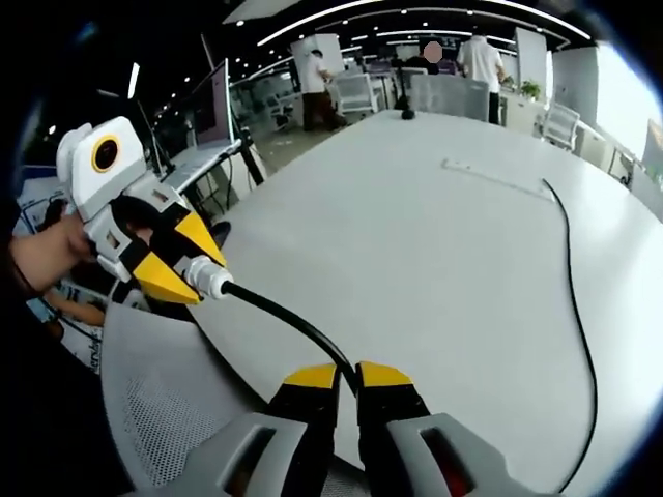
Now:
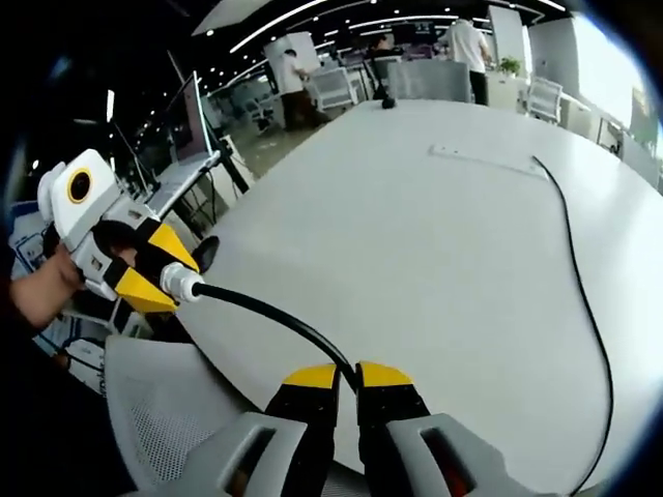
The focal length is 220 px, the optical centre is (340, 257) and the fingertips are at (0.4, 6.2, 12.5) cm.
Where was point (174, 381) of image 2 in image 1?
[174, 358]
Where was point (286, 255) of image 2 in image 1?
[297, 247]
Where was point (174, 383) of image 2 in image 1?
[173, 360]
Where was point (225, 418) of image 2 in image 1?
[224, 405]
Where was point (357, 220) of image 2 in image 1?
[368, 221]
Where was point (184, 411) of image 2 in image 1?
[183, 395]
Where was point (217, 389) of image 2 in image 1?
[216, 370]
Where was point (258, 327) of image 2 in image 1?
[263, 322]
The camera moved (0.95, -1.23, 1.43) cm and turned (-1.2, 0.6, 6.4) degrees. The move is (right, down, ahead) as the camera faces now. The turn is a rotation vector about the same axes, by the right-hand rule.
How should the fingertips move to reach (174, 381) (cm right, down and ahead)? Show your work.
In image 1: (174, 358)
Lens distortion: too large to triangulate
Depth ≈ 19.9 cm
Right of the camera ≈ -22.9 cm
Down from the camera ≈ 17.1 cm
From the fingertips = (right, down, depth) - fingertips = (-22.9, 17.1, 19.9) - (0.4, 6.2, 12.5) = (-23.3, 10.9, 7.4) cm
Would the fingertips close on that exact spot? no
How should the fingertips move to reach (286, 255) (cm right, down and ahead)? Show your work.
In image 1: (297, 247)
Lens distortion: small
Corrected for the turn = (297, 247) rotated by (1.2, -0.6, -6.4) degrees = (293, 247)
Disparity in y = 247 - 255 = -8 px, too small to triangulate
Depth ≈ 35.4 cm
Right of the camera ≈ -8.9 cm
Down from the camera ≈ -0.3 cm
From the fingertips = (right, down, depth) - fingertips = (-8.9, -0.3, 35.4) - (0.4, 6.2, 12.5) = (-9.3, -6.5, 22.9) cm
Would the fingertips close on that exact spot? no
